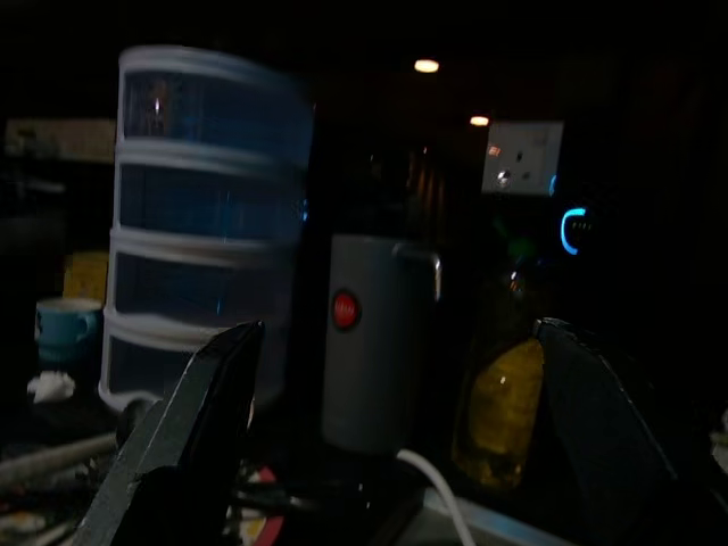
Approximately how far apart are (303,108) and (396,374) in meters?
0.338

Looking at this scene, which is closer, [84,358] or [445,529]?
[445,529]

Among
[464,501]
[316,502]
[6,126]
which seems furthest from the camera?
[6,126]

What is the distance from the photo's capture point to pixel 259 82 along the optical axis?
514mm

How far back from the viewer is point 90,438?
480mm

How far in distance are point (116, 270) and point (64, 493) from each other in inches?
9.89

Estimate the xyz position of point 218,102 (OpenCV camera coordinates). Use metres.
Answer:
(-0.164, -0.183, 0.520)

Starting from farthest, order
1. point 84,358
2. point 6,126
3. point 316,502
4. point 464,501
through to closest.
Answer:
point 6,126
point 84,358
point 464,501
point 316,502

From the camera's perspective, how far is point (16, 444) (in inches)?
17.82

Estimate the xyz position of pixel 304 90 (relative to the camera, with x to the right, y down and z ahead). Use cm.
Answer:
(-7.2, -21.1, 55.5)

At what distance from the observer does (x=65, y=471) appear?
0.355m

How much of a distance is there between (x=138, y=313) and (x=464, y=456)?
0.414 metres

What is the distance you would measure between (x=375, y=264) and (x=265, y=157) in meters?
0.177

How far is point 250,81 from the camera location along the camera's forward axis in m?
0.510

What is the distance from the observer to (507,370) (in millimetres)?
496

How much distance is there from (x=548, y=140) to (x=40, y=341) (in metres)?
0.729

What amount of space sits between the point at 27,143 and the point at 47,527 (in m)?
0.969

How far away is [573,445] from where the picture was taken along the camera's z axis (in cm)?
9.1

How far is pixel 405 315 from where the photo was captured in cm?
49.3

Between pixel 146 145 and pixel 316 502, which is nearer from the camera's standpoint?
pixel 316 502

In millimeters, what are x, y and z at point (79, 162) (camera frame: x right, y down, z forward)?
(-589, -211, 946)

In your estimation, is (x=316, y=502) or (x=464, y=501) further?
(x=464, y=501)

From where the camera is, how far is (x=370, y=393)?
19.69 inches
